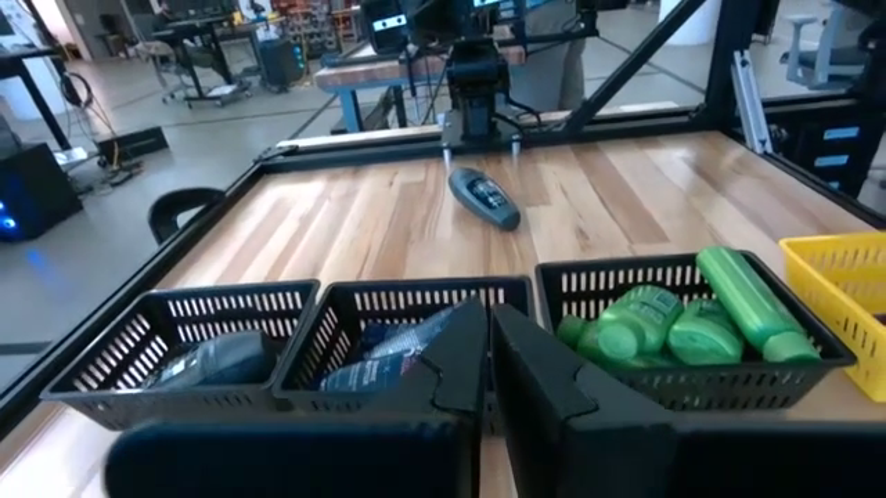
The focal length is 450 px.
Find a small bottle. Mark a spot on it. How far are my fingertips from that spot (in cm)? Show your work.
Where the fingertips would meet: at (487, 332), depth ~ 11.0 cm
Small bottle: at (706, 343), depth ~ 25.8 cm
Forward = object depth - fingertip depth = 25.8 - 11.0 = 14.8 cm
Right of the fingertips ~ 14.1 cm
Down from the fingertips ~ 3.3 cm
Total distance = sqrt(forward**2 + right**2 + down**2) = sqrt(14.8**2 + 14.1**2 + 3.3**2) = 20.7 cm
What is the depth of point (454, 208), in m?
0.576
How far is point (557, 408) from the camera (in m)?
0.061
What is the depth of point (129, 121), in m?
4.579
